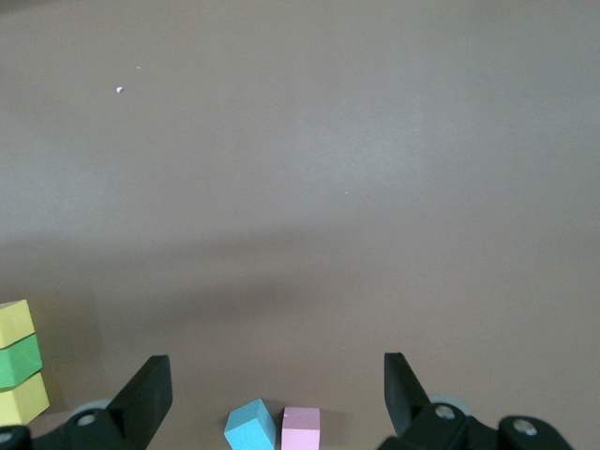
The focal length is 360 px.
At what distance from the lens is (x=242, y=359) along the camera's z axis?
24.10 inches

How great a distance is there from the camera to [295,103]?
562mm

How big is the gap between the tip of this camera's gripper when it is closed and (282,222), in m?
0.426

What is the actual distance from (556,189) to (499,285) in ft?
0.571

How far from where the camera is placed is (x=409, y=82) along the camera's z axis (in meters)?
0.554

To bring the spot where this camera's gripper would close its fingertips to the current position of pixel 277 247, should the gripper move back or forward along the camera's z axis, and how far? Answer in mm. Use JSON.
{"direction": "forward", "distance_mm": 425}

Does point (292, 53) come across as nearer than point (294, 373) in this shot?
Yes

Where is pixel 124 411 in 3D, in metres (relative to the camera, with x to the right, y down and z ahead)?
(-0.056, 0.058, 0.113)

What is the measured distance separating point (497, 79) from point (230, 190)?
0.447m

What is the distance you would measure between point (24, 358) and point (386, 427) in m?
0.612

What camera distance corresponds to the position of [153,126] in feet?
1.877

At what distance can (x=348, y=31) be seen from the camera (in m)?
0.548

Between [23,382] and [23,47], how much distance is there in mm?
535

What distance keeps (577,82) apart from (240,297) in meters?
0.621

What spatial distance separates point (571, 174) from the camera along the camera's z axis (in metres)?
0.561

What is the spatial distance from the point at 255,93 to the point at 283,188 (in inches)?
6.07

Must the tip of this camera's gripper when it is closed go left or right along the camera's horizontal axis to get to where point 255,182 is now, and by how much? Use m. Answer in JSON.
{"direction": "left", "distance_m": 0.064}

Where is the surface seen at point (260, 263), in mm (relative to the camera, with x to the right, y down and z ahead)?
(-69, 61, 593)

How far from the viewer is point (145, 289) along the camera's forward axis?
0.603 meters

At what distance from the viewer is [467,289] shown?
0.587 meters

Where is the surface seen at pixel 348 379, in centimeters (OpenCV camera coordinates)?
(7.8, 25.8, 61.1)

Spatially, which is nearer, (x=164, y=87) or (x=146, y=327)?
(x=164, y=87)

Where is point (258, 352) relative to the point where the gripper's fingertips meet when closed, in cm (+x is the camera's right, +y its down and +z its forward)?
(-6.3, 15.2, 44.6)

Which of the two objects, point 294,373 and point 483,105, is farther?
point 294,373

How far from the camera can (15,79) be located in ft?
1.868
